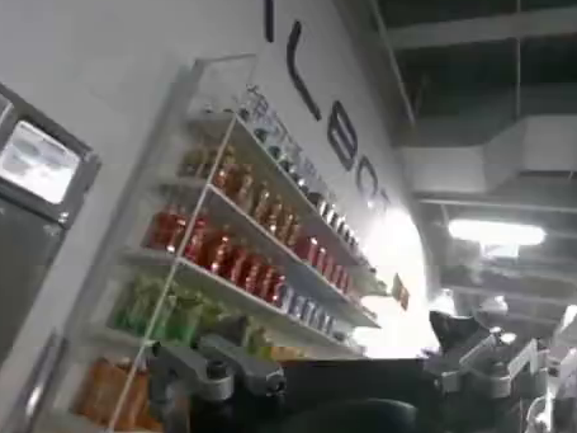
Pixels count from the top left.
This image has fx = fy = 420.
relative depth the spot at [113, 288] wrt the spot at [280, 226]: -0.5 meters
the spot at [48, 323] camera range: 1.6 meters
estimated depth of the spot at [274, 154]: 2.0 meters
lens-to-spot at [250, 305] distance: 2.1 meters
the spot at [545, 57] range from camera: 3.8 meters
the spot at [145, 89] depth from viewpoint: 1.9 meters
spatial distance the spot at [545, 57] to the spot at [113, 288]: 4.2 meters
